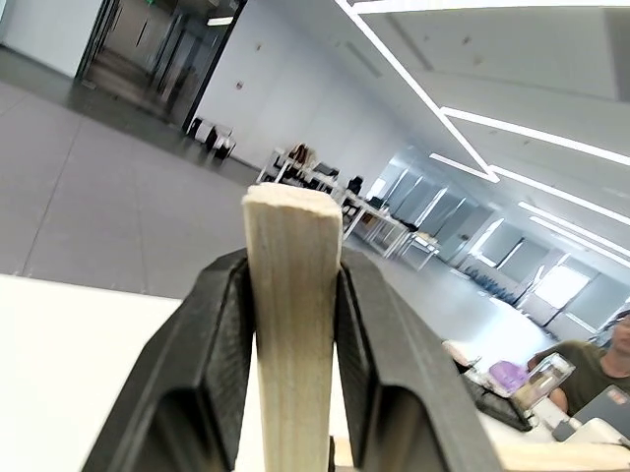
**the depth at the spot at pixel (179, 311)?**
Depth: 6.5 centimeters.

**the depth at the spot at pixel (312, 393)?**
Depth: 9.1 centimeters.

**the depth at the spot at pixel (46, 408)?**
Depth: 27.1 centimeters.

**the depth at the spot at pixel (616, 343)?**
Depth: 108.5 centimeters.

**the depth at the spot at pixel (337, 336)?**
Depth: 8.3 centimeters.

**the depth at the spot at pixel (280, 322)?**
Depth: 8.3 centimeters.

